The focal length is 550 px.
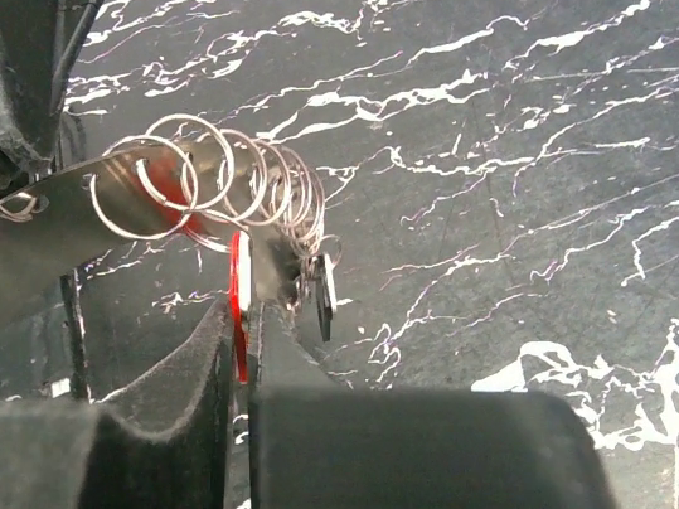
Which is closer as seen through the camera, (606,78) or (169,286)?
(169,286)

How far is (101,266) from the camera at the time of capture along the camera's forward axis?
30.7 centimetres

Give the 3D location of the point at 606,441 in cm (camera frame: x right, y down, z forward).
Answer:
(10.4, 7.4, 22.9)

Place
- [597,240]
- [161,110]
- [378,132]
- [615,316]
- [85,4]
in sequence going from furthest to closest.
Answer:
[161,110]
[378,132]
[597,240]
[615,316]
[85,4]

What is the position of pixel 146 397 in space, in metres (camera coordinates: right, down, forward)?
(-0.028, 0.021, 0.078)

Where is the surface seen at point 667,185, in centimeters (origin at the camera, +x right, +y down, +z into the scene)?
(16.5, -3.5, 29.8)

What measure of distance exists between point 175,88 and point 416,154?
0.194 metres

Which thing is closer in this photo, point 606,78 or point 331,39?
point 606,78

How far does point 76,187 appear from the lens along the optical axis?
104mm

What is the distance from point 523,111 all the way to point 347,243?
0.140m

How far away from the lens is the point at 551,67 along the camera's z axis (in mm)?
362

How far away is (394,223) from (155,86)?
228 millimetres

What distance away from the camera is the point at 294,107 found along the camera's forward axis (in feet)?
1.211

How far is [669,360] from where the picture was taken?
24.5 centimetres

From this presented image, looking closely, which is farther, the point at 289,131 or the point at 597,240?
the point at 289,131

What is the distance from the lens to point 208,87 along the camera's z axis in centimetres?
39.5

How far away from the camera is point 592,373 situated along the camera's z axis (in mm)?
245

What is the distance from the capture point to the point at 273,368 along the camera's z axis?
0.092m

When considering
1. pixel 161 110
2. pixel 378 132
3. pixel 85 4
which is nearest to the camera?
pixel 85 4

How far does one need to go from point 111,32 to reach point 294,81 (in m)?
0.201

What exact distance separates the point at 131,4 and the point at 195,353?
19.29 inches

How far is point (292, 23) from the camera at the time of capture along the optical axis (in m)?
0.429

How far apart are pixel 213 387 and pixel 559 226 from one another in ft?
0.807
